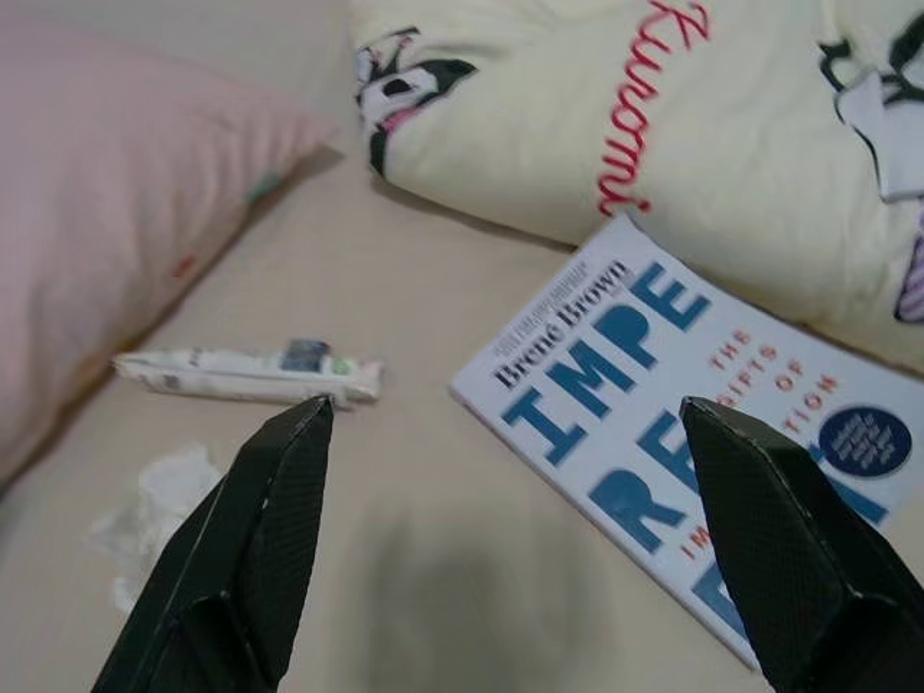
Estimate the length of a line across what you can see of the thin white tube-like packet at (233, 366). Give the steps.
True size: about 14.8 cm
Endpoints: (114, 358), (379, 377)
Apparent size = sqrt((379 - 114)^2 + (377 - 358)^2) = 266 px
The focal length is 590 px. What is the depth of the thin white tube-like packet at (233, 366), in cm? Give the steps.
Distance from the camera = focal length * true size / apparent size = 590 * 14.8 / 266 = 32.8 cm
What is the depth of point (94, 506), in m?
0.299
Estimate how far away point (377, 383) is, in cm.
32.6
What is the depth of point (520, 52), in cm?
37.3
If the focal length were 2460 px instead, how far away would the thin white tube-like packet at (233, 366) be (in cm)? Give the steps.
Distance from the camera = focal length * true size / apparent size = 2460 * 14.8 / 266 = 136.9 cm
